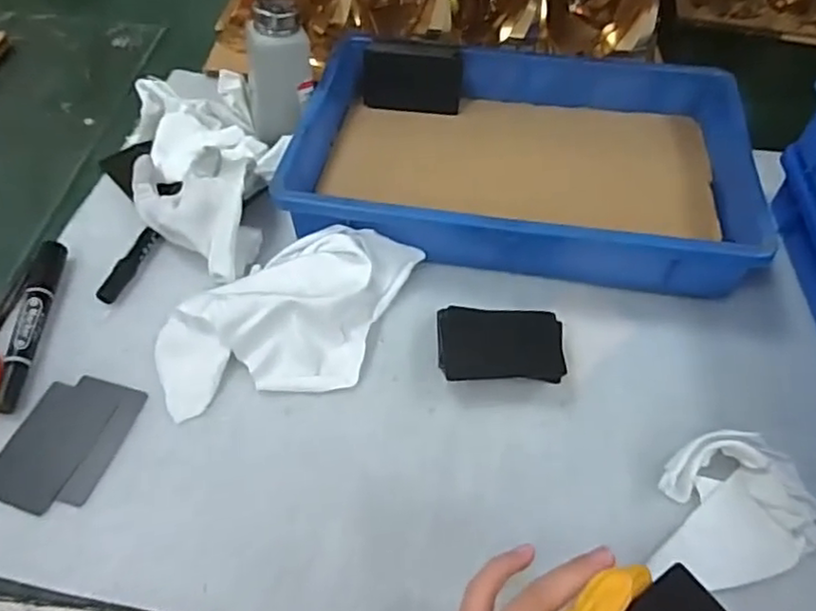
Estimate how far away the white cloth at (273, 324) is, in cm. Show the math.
Edges: (157, 336), (403, 284)
True span: about 18.8 cm
Span in the image = sqrt((403 - 157)^2 + (336 - 284)^2) = 251 px
Focal length: about 650 px
Depth = focal length * true span / span in the image = 650 * 18.8 / 251 = 48.7 cm
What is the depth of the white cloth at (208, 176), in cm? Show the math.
Edges: (224, 71), (224, 281)
True span: about 18.2 cm
Span in the image = 281 - 71 = 210 px
Depth = focal length * true span / span in the image = 650 * 18.2 / 210 = 56.3 cm
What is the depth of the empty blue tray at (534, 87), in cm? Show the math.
Edges: (272, 179), (775, 224)
True span: about 44.8 cm
Span in the image = sqrt((775 - 272)^2 + (224 - 179)^2) = 505 px
Depth = focal length * true span / span in the image = 650 * 44.8 / 505 = 57.7 cm
